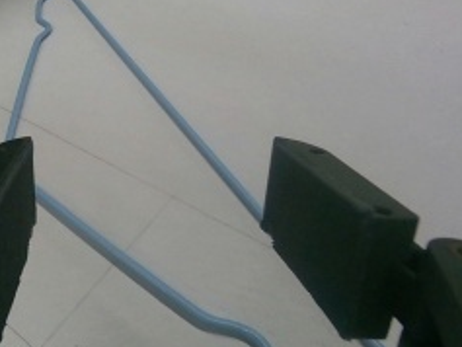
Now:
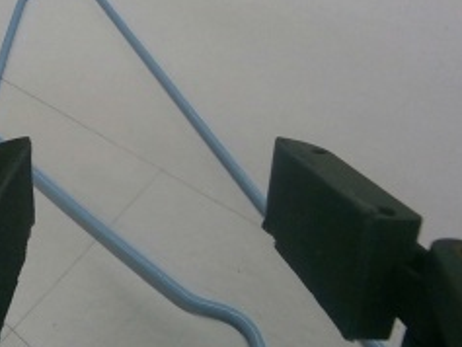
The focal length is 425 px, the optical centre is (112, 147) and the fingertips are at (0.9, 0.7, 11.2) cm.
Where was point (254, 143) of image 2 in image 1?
[257, 165]
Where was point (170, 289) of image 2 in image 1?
[184, 308]
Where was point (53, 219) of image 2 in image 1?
[73, 246]
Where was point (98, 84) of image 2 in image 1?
[109, 118]
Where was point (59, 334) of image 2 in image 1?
out of view
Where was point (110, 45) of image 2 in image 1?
[119, 81]
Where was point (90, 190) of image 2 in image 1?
[105, 217]
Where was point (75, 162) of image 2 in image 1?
[90, 192]
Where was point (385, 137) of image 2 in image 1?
[386, 157]
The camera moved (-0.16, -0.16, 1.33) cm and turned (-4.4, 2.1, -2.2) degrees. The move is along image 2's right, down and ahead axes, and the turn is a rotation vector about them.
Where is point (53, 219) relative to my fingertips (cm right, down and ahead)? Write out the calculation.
Match in image 1: (73, 246)
Lens distortion: small
Corrected for the turn = (73, 246) rotated by (4.4, -2.1, 2.2) degrees = (55, 211)
Disparity in y = 211 - 219 = -8 px, too small to triangulate
Depth by eye ~ 18.5 cm
Right of the camera = (x - centre x) * depth / focal length = (53 - 112) * 18.5 / 425 = -2.6 cm
Down from the camera = (y - centre y) * depth / focal length = (219 - 147) * 18.5 / 425 = 3.1 cm
From the fingertips = (right, down, depth) - fingertips = (-2.6, 3.1, 18.5) - (0.9, 0.7, 11.2) = (-3.5, 2.4, 7.3) cm
Between the fingers? no
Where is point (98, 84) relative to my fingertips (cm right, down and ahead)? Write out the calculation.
Match in image 1: (109, 118)
Lens distortion: small
Corrected for the turn = (109, 118) rotated by (4.4, -2.1, 2.2) degrees = (95, 85)
Disparity in x = 95 - 98 = -3 px, too small to triangulate
Depth by eye ~ 24.1 cm
Right of the camera = (x - centre x) * depth / focal length = (98 - 112) * 24.1 / 425 = -0.8 cm
Down from the camera = (y - centre y) * depth / focal length = (84 - 147) * 24.1 / 425 = -3.6 cm
From the fingertips = (right, down, depth) - fingertips = (-0.8, -3.6, 24.1) - (0.9, 0.7, 11.2) = (-1.7, -4.3, 12.9) cm
Between the fingers? no
